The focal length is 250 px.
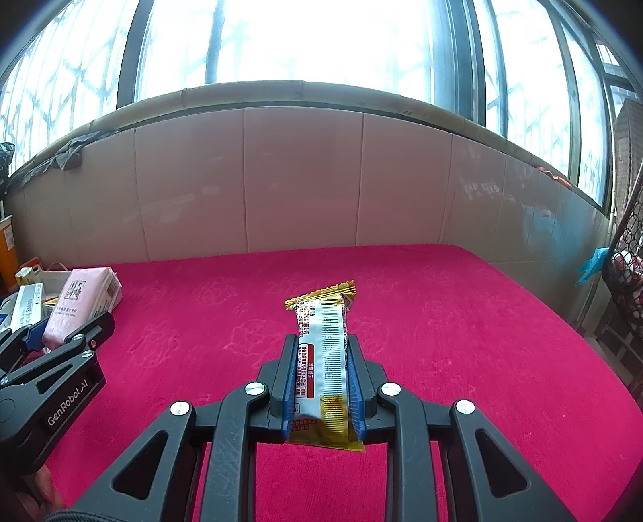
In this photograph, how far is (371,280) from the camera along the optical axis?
33.9 centimetres

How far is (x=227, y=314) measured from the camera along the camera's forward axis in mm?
262

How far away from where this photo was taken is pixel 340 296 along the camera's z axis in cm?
11.7

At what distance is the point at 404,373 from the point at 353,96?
0.43m

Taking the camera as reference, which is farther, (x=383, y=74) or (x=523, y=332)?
(x=383, y=74)

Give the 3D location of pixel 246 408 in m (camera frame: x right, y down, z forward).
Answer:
(-0.021, 0.040, 0.066)

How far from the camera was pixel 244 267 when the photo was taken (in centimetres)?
36.4

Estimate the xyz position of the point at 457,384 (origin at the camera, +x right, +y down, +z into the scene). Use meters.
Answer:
(0.122, 0.094, 0.178)

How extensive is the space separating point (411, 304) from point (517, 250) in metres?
0.55

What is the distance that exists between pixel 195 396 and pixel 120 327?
151 millimetres

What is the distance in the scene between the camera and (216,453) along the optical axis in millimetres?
47

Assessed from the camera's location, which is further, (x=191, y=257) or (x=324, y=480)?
(x=191, y=257)

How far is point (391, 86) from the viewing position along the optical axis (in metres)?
0.49

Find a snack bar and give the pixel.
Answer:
[324,349]

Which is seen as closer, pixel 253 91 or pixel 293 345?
pixel 293 345

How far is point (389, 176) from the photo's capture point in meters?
0.40

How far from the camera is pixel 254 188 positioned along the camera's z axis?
0.37 m
